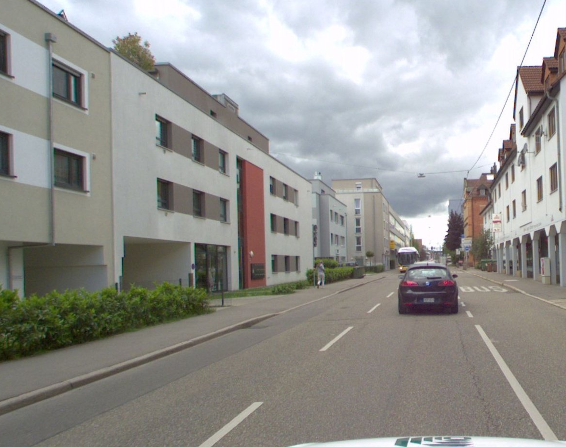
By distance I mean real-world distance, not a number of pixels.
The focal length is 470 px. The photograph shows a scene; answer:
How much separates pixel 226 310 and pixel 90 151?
7766 mm

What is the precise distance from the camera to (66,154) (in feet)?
61.6

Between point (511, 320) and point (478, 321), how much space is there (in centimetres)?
85

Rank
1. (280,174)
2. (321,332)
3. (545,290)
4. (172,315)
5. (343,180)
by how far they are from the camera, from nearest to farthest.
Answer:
(321,332), (172,315), (545,290), (280,174), (343,180)

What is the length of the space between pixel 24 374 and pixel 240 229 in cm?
2450

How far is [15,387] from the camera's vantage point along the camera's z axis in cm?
729

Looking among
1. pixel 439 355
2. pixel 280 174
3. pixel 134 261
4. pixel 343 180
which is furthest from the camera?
pixel 343 180

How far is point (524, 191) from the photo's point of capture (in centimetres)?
2873

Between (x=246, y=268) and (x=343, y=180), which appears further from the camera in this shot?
(x=343, y=180)

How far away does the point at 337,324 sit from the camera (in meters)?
11.7

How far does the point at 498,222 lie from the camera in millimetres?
38451

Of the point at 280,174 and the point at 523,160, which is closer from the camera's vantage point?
the point at 523,160

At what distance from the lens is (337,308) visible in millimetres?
15913

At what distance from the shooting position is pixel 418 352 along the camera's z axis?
7.16m

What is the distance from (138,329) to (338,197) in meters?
60.3

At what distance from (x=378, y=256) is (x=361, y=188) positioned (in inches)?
427

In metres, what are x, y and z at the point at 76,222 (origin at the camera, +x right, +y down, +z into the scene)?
(-6.47, 0.07, 18.62)

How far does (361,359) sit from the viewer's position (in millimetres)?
7194

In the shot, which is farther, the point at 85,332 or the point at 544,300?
the point at 544,300

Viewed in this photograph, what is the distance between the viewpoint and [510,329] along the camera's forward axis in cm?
883

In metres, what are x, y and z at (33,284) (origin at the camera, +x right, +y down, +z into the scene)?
(-8.67, 2.34, 20.79)

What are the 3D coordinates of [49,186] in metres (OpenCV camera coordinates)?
(-6.80, -1.04, 17.66)

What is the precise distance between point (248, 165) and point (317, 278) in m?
8.67
